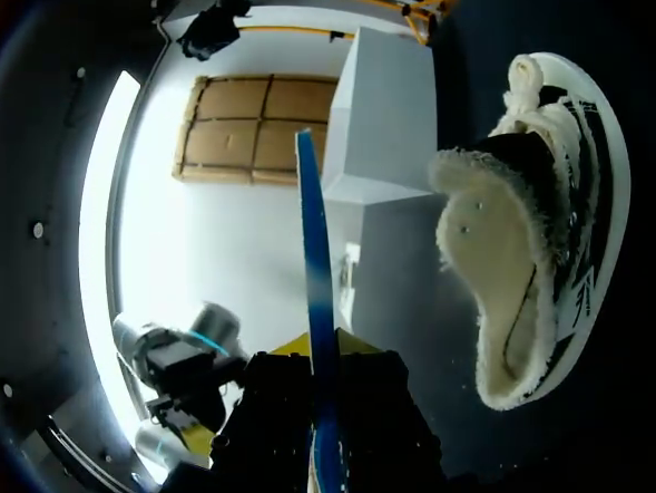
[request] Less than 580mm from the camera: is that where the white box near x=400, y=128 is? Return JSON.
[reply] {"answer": true}
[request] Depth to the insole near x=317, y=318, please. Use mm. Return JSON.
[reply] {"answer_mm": 84}
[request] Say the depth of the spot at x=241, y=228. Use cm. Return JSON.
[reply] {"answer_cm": 146.6}
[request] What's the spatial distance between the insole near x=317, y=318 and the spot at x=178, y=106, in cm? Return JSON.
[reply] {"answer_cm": 202.9}
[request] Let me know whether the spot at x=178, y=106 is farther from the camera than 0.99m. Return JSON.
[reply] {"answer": true}
